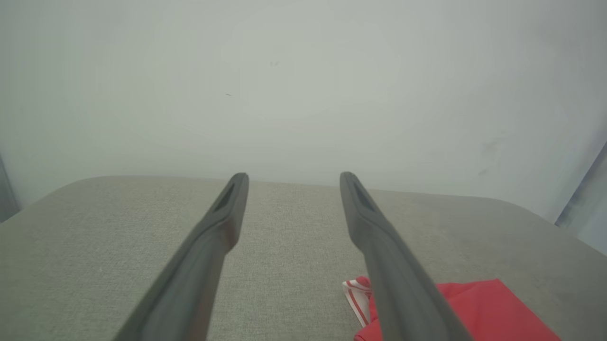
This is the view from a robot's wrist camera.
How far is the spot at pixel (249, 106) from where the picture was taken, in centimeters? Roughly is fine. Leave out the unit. 60
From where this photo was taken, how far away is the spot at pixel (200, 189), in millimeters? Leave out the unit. 446
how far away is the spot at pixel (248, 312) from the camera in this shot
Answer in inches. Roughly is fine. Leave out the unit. 9
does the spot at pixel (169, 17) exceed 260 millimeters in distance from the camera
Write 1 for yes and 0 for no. 1
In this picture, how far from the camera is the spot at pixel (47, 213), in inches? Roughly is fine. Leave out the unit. 13
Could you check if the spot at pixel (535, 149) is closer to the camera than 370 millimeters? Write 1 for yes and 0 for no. 0
